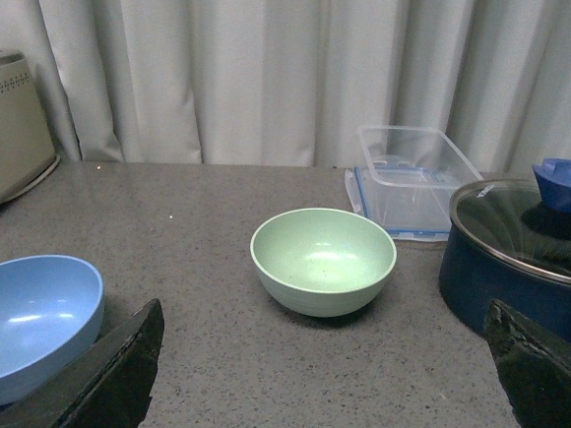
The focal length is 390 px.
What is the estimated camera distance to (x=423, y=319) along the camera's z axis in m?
0.376

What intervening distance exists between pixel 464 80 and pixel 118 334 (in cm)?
71.4

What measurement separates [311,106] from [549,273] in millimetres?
453

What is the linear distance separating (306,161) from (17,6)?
1.629 ft

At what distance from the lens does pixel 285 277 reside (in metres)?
0.414

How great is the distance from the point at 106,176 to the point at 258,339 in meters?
0.464

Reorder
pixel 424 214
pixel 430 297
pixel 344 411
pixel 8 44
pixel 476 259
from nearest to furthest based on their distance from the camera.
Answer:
pixel 344 411 → pixel 476 259 → pixel 430 297 → pixel 424 214 → pixel 8 44

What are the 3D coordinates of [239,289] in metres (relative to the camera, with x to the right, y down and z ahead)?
(-0.048, 0.080, 0.410)

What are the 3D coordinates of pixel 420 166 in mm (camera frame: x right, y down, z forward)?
(240, -84, 698)

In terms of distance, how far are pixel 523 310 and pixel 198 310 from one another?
0.287 metres

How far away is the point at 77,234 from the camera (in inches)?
19.97

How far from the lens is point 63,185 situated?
0.639 m

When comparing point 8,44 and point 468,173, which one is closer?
point 468,173

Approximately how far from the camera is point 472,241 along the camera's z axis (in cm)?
33.4

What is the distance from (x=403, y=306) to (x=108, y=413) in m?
0.355

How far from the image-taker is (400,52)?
2.014ft

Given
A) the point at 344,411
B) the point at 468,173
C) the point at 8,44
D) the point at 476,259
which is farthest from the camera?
the point at 8,44

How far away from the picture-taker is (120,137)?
0.699 metres

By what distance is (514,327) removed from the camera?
0.088 meters

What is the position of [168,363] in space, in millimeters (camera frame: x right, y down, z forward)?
(-98, 126, 326)

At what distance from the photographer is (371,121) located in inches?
26.13

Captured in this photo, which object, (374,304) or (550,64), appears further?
(550,64)

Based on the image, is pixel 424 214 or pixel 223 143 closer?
pixel 424 214
